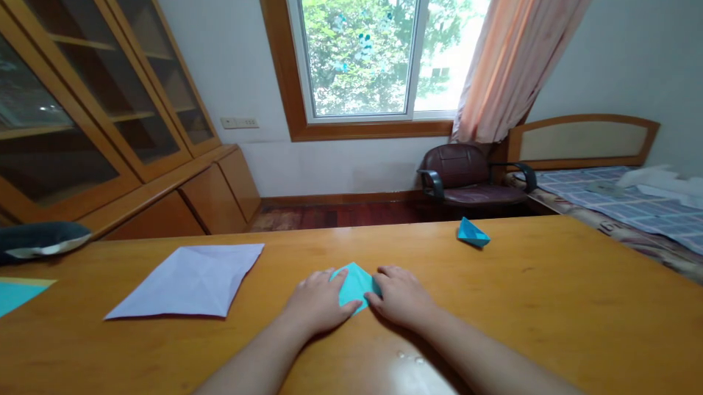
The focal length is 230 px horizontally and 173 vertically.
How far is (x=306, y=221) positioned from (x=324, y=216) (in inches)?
6.38

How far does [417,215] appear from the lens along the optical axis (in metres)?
1.765

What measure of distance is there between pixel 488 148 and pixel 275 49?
63.38 inches

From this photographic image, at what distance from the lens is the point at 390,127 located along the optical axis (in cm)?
167.5

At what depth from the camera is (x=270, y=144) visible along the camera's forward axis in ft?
5.633

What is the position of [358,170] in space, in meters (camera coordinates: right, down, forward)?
(0.061, -0.300, 1.906)

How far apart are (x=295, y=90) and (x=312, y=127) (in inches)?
12.11

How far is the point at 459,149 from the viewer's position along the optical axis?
169.1 centimetres

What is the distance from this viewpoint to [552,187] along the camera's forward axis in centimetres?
146.7

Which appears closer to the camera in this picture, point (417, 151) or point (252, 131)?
point (252, 131)

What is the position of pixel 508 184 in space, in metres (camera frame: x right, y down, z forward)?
(1.131, -0.127, 1.663)

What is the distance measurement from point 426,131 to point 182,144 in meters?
1.571

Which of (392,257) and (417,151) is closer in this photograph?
(392,257)

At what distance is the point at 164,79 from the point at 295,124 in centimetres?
76.6

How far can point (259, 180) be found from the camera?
1.997m

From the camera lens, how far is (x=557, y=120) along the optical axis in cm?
157.6

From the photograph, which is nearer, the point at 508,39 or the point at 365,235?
the point at 365,235

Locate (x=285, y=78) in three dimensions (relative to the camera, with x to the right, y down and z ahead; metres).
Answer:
(-0.400, -0.964, 1.412)

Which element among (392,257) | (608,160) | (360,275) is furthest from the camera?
(608,160)

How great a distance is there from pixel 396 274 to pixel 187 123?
1796 mm

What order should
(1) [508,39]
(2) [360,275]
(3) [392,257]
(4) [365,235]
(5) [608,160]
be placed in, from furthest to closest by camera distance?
(5) [608,160] → (1) [508,39] → (4) [365,235] → (3) [392,257] → (2) [360,275]

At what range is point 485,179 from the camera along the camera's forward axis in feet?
5.602

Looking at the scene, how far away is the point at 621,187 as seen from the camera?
1369 mm
